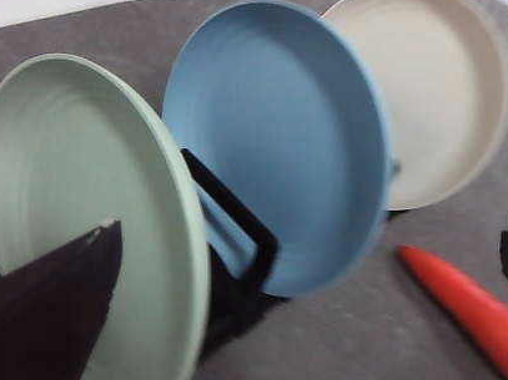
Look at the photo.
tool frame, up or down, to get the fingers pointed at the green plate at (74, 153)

down

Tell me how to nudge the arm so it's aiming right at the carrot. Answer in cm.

13.6 right, then 21.8 down

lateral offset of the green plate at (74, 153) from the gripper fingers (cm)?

13.8 left

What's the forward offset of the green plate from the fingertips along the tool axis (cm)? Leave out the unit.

18.4

